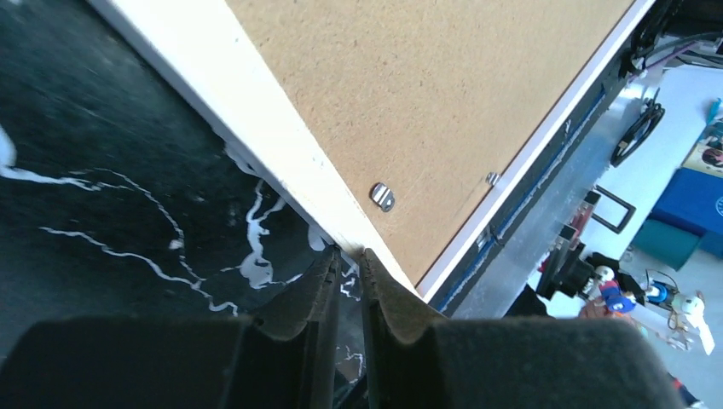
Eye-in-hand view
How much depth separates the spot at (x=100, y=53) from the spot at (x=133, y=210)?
21 mm.

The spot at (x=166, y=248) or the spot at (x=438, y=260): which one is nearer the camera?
The spot at (x=166, y=248).

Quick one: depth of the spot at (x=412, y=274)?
241 mm.

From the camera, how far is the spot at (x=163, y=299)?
114 mm.

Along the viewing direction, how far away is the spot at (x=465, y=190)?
238 mm.

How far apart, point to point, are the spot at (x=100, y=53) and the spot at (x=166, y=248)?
54 mm.

